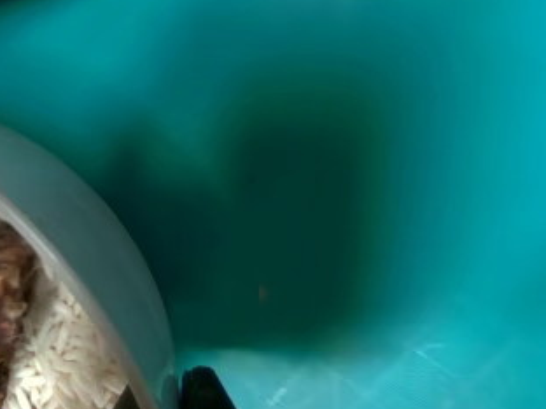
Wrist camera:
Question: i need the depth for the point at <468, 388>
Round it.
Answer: Approx. 11 centimeters

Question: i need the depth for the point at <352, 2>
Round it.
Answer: Approx. 9 centimeters

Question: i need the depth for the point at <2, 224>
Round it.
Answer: Approx. 9 centimeters

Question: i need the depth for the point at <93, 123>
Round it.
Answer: Approx. 10 centimeters

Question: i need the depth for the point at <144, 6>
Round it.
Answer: Approx. 10 centimeters

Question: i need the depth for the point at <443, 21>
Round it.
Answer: Approx. 10 centimeters

